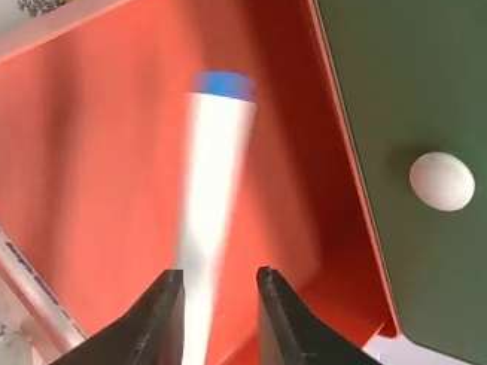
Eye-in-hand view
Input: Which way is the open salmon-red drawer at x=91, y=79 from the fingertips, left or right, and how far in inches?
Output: 1.9 to the left
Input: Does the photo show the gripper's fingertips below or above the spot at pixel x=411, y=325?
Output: above
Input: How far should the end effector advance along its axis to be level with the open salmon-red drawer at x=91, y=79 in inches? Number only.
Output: 3.8
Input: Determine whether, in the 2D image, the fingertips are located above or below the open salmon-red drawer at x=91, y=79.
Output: below
